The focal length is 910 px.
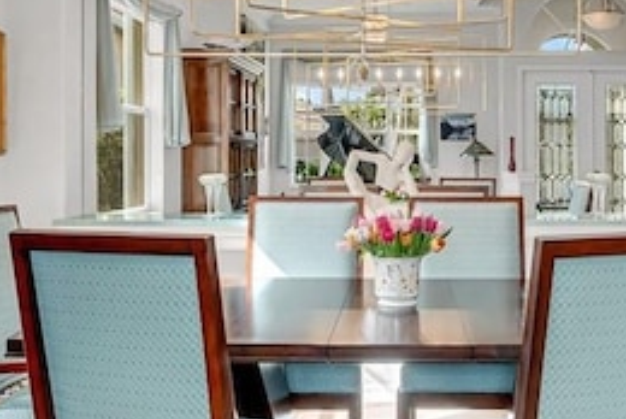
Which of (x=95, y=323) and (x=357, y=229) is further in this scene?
(x=357, y=229)

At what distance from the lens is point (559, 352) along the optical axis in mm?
1669

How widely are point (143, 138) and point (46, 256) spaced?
4.16 metres

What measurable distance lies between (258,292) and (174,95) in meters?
3.40

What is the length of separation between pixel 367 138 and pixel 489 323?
7.34 metres

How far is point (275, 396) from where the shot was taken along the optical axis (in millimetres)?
3067

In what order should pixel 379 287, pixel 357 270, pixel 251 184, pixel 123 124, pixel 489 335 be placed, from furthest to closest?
pixel 251 184, pixel 123 124, pixel 357 270, pixel 379 287, pixel 489 335

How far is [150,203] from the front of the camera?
5.95 meters

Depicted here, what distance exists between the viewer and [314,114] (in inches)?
380

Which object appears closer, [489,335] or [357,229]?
[489,335]

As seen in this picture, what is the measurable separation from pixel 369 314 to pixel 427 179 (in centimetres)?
627

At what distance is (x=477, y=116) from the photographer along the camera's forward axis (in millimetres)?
8609

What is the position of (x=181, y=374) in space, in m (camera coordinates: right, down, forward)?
(-0.25, 0.32, 1.75)

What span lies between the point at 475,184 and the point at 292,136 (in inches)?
96.4

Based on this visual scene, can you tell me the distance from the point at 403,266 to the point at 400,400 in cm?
63

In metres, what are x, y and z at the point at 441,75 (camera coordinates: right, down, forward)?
(1.06, -1.08, 7.36)

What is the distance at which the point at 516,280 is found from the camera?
311 cm

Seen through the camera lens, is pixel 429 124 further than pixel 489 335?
Yes

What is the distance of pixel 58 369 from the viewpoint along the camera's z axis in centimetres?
186

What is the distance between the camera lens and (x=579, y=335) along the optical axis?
5.48 feet

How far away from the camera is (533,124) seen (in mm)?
8379

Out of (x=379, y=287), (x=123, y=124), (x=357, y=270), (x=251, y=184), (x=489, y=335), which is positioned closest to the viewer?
(x=489, y=335)

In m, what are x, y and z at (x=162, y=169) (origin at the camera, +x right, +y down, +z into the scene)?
(-0.96, -0.25, 6.05)
